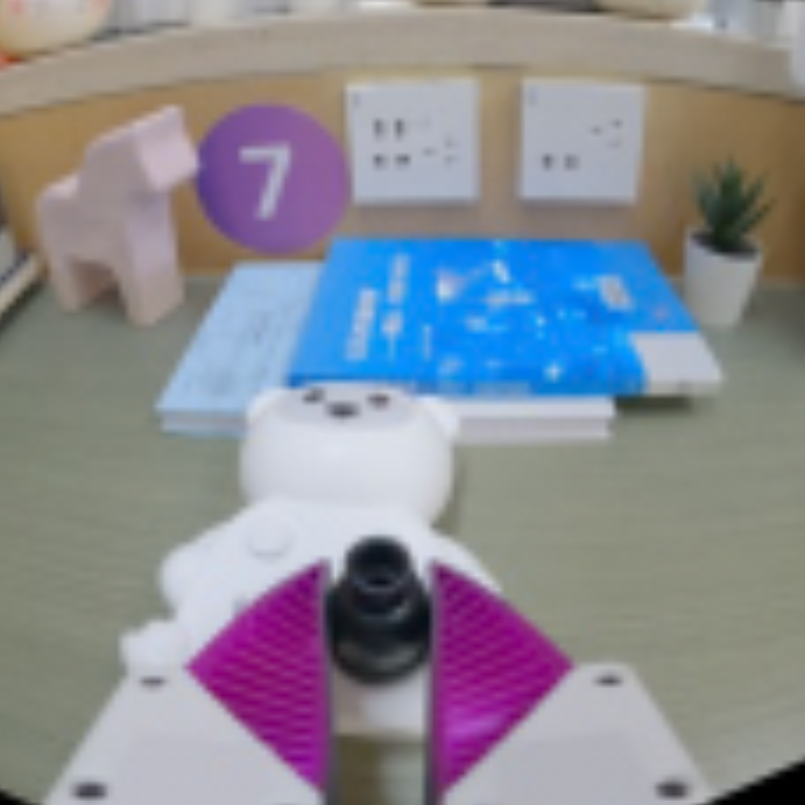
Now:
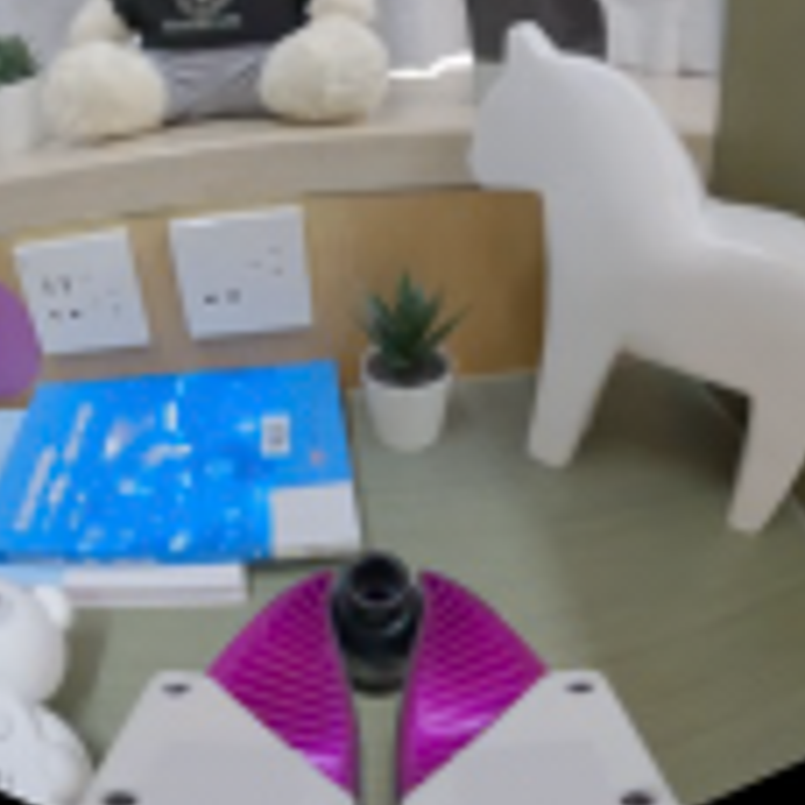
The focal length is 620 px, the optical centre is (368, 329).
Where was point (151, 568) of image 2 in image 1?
[519, 398]
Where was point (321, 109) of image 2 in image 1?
[660, 5]
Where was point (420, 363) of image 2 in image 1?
[734, 245]
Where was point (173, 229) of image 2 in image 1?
[525, 86]
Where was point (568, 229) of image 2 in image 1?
out of view
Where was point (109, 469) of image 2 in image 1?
[449, 309]
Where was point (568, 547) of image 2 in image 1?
out of view
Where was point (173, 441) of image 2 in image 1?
[511, 290]
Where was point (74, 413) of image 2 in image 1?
[388, 261]
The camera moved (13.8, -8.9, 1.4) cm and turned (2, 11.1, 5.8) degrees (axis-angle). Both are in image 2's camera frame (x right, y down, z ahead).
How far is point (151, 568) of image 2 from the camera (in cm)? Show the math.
Same point in image 1: (519, 398)
Lens distortion: too large to triangulate
Depth ≈ 30.7 cm
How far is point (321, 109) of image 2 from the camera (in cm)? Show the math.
Same point in image 1: (660, 5)
Lens distortion: too large to triangulate
Depth ≈ 37.9 cm
